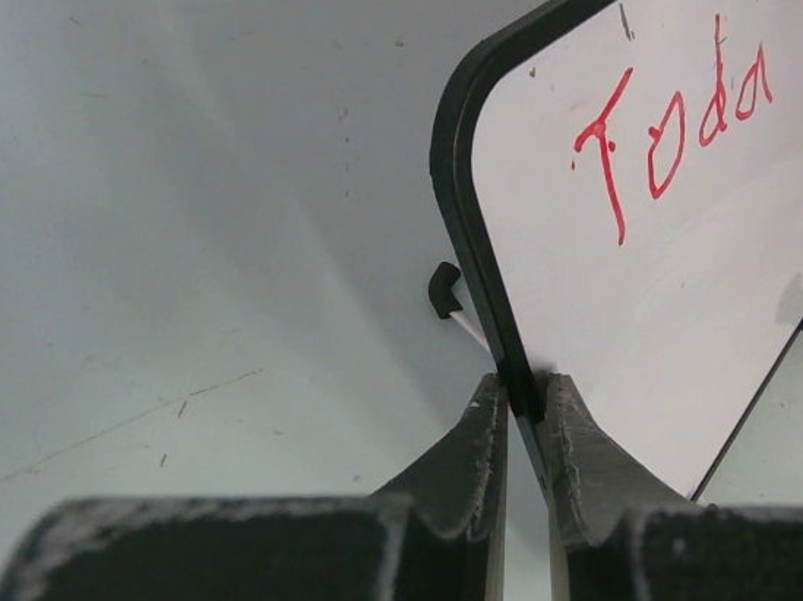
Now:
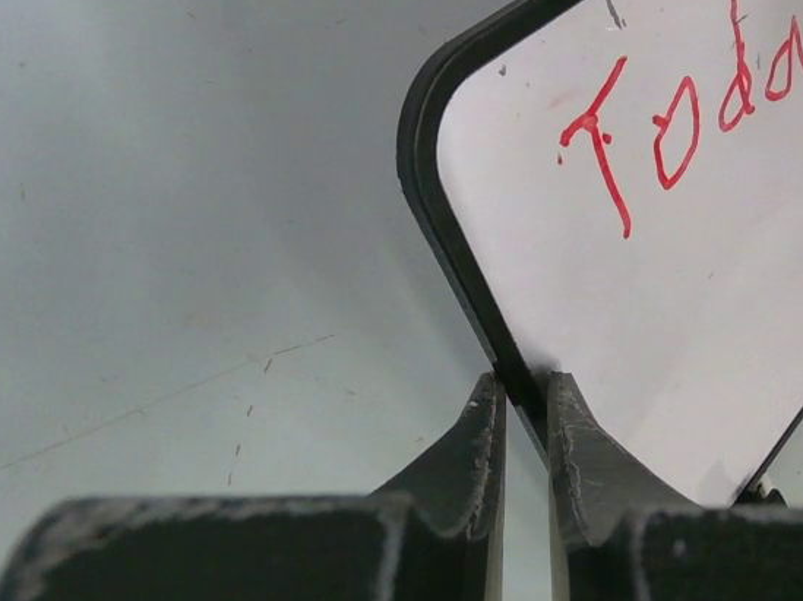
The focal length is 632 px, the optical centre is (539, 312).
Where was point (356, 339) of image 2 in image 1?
[294, 361]
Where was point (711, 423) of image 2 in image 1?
[670, 442]
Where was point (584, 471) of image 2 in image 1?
on the gripper
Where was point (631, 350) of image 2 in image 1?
[610, 372]
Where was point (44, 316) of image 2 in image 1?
out of view
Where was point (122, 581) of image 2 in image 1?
on the gripper
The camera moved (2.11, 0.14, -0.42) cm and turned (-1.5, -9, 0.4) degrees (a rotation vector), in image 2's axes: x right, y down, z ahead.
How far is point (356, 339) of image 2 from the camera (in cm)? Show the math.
Match in image 1: (294, 361)
Lens distortion: small
Corrected for the turn = (294, 361) rotated by (1.5, 9, -0.4) degrees = (403, 344)
Parallax in x = 403 − 356 = 47 px
Pixels from centre = 403 − 539 = -136 px
Depth = (focal length × move right − pixels from centre × move ahead) ÷ parallax = (632 × 2.11 − (-136) × (-0.42)) ÷ 47 = (1333.52 − 57.12) ÷ 47 = 1276.4 ÷ 47 = 27.2 cm
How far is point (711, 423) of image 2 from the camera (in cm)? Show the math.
Match in image 1: (670, 442)
Lens distortion: small
Corrected for the turn = (670, 442) rotated by (1.5, 9, -0.4) degrees = (778, 429)
Parallax in x = 778 − 711 = 67 px
Pixels from centre = 778 − 539 = 239 px
Depth = (focal length × move right − pixels from centre × move ahead) ÷ parallax = (632 × 2.11 − 239 × (-0.42)) ÷ 67 = (1333.52 − (-100.38)) ÷ 67 = 1433.9 ÷ 67 = 21.4 cm
